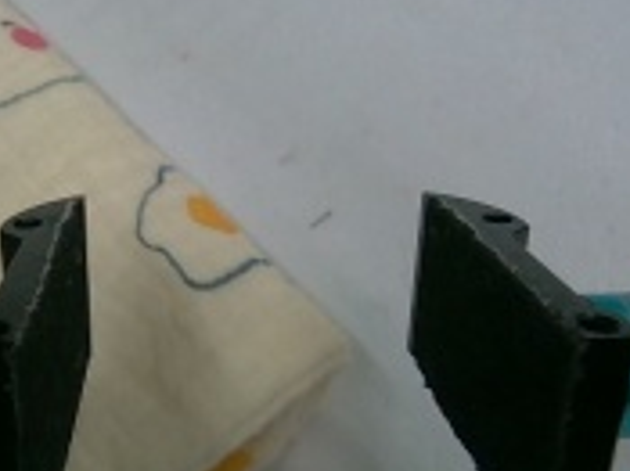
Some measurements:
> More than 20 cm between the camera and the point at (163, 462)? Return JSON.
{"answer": false}
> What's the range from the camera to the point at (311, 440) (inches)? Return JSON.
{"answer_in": 4.8}
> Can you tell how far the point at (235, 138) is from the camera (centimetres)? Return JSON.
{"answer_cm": 15.0}
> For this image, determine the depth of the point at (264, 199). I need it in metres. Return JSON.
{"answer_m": 0.142}
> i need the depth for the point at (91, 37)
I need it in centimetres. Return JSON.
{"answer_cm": 16.4}
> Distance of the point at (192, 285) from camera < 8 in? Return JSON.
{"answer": true}
